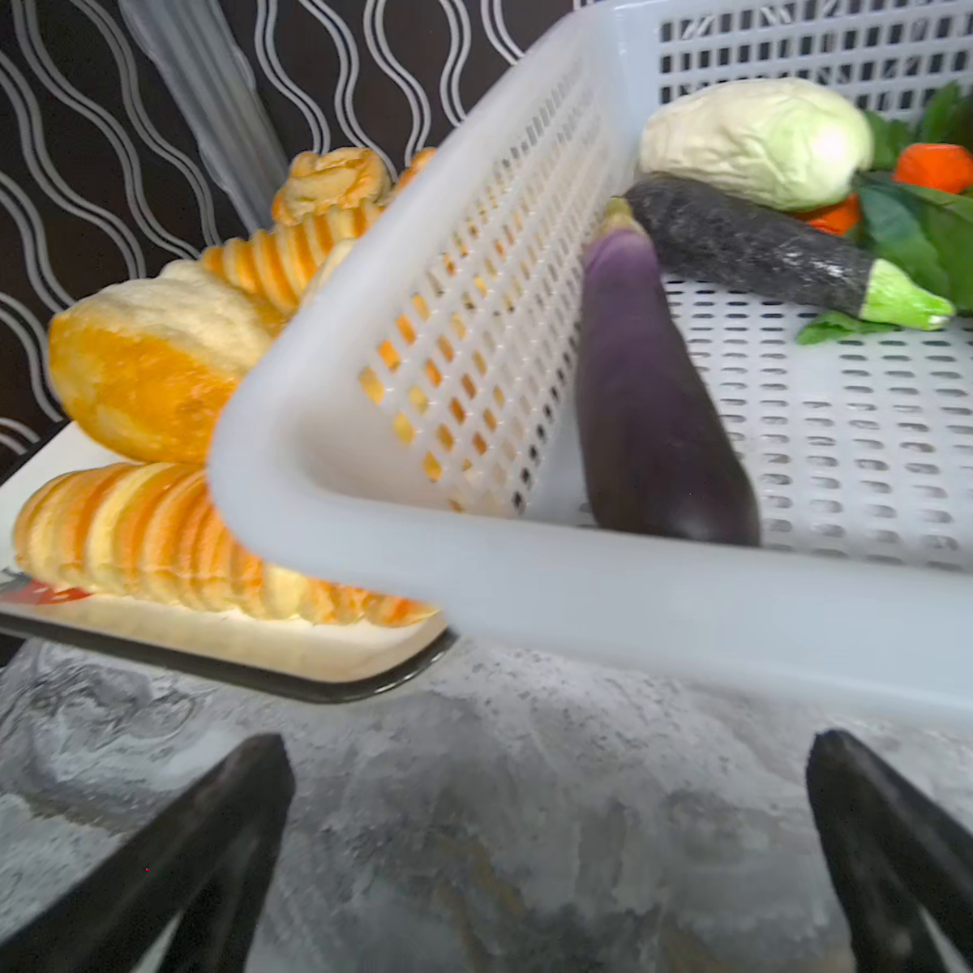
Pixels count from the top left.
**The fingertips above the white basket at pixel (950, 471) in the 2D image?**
no

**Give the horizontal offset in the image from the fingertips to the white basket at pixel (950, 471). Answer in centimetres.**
right 13.8

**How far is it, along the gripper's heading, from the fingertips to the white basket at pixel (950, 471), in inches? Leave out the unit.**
3.9

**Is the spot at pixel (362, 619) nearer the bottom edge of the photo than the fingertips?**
no

